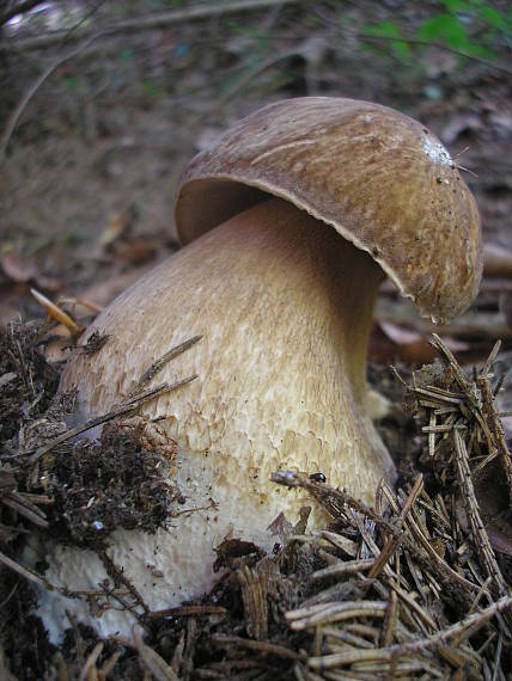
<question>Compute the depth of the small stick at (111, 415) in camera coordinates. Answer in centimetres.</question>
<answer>Looks like 13.7 centimetres.</answer>
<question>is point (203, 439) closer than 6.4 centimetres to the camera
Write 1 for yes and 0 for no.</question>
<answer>0</answer>
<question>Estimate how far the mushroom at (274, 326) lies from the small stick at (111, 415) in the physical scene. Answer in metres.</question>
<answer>approx 0.038 metres</answer>
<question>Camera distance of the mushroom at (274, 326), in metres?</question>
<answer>0.147 metres from the camera.</answer>
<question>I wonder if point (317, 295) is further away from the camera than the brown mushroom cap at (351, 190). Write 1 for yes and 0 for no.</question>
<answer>1</answer>
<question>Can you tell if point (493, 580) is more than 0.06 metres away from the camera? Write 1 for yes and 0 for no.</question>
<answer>1</answer>
